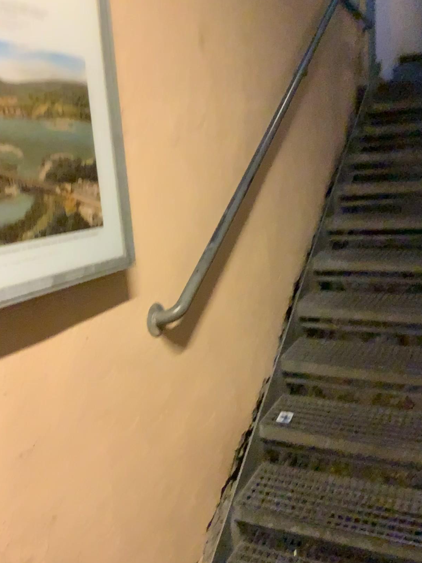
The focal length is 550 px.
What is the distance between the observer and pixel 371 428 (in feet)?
6.91

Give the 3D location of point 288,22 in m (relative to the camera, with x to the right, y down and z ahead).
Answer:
(0.37, -1.25, 2.64)

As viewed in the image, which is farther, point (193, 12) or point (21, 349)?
point (193, 12)

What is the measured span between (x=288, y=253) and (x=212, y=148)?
2.71ft

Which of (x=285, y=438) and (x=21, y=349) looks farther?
(x=285, y=438)

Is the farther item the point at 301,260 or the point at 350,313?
the point at 301,260

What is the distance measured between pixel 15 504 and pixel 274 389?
1.33 metres

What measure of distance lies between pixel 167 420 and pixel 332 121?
2325 millimetres

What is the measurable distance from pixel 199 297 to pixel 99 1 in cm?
94

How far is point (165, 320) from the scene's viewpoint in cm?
167

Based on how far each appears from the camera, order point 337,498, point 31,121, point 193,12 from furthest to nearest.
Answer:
point 337,498
point 193,12
point 31,121

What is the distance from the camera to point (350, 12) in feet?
12.3

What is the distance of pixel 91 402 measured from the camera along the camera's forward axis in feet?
4.63

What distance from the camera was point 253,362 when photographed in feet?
7.56

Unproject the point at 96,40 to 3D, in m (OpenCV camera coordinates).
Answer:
(-0.27, -0.56, 1.28)

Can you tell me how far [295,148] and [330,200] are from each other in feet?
1.85

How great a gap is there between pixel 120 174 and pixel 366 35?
3674 mm

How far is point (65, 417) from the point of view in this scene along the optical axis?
133cm

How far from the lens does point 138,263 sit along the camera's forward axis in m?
1.56

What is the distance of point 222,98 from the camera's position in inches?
79.8

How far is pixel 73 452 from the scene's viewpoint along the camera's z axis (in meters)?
1.35

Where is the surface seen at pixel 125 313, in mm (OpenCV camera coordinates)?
(-232, 86, 1520)

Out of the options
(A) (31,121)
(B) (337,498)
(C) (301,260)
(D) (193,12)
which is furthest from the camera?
(C) (301,260)
